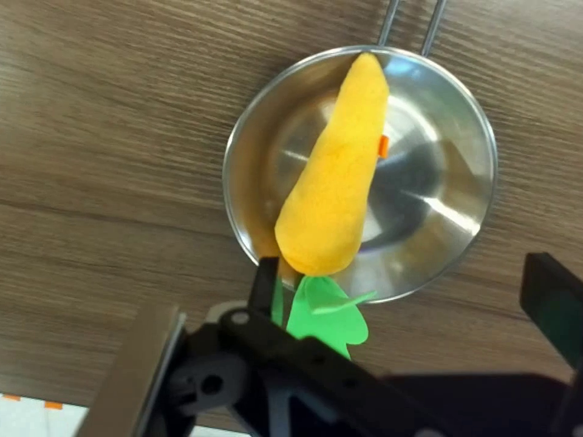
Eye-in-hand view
Compute the depth of the shiny silver frying pan at pixel x=455, y=176 in camera coordinates. Use centimetres. Roughly is fine. Just the number.
Answer:
23
So how far away from us is the point at x=172, y=346 in this picture, in centimetres? Roughly is fine. Just the number.
Answer:
10
Estimate, in the real 3D scene, the distance from the shiny silver frying pan at pixel x=455, y=176 to the point at x=436, y=381. Use centimetres. Roughly is fine. Just the number.
Answer:
16
At what distance from the camera does the point at x=63, y=121 appear, in centimetres? Roughly is fine. Just the number.
Answer:
25
i need the depth for the point at x=297, y=168
Use centimetres. Roughly is fine. Just the number.
Answer:
24
Could you estimate how far the point at x=436, y=381 is from the camera, in centimetres? Roughly is fine. Just the number.
Answer:
9
If I'm looking through this camera, how far away is the point at x=94, y=338, in centimetres? Roughly is fine. Just the number.
Answer:
31
Now find how far the point at x=297, y=168 is from the point at x=94, y=338. Use centimetres. Roughly is fine. Just the number.
Answer:
18
